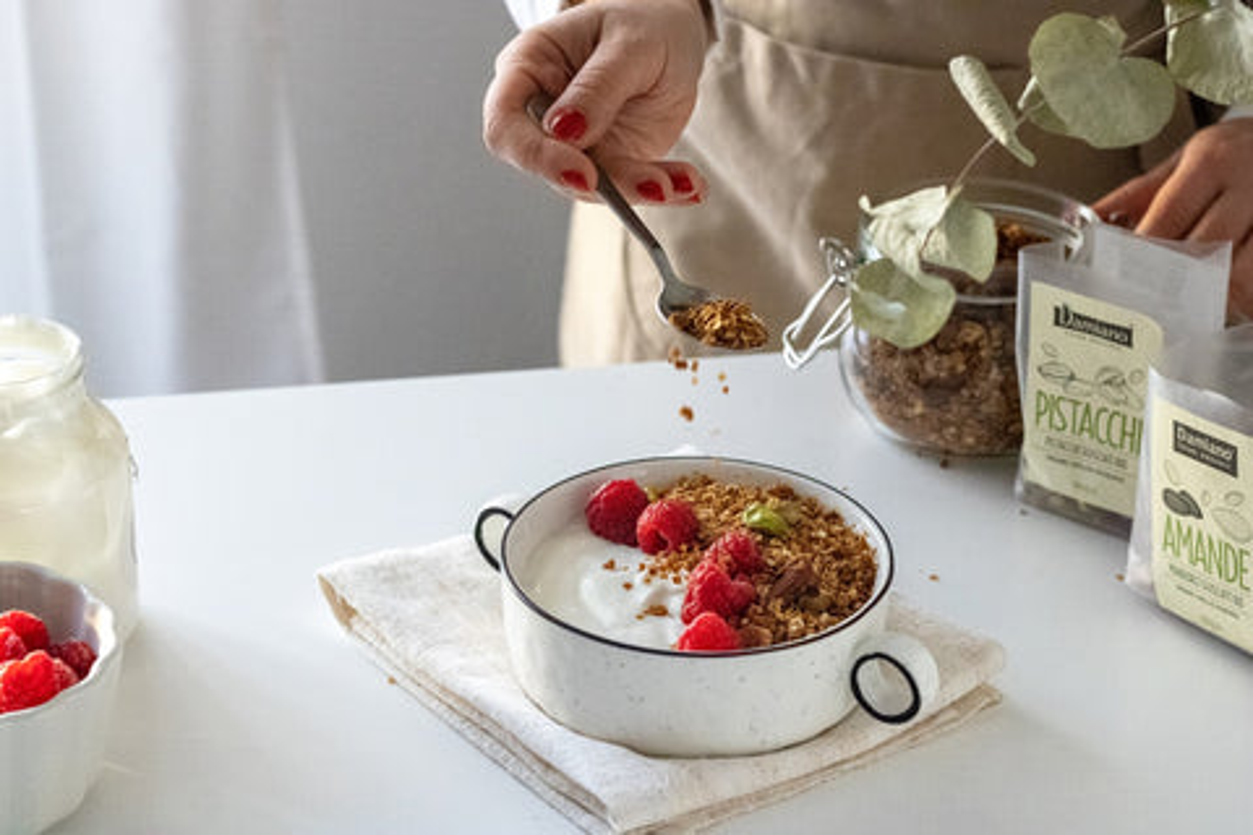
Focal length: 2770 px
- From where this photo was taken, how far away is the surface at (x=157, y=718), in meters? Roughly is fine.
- The camera is 1.04 meters from the surface at (x=157, y=718).
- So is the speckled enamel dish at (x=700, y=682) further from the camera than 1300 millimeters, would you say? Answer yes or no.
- no
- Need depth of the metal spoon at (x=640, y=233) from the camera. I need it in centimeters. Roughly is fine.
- Roughly 114 centimeters.
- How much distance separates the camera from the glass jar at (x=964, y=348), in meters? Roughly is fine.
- Looks like 1.19 meters.
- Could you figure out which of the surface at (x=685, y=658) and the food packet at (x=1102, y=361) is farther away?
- It would be the food packet at (x=1102, y=361).
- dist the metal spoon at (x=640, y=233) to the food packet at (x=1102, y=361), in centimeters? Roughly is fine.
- Best guess: 20 centimeters.
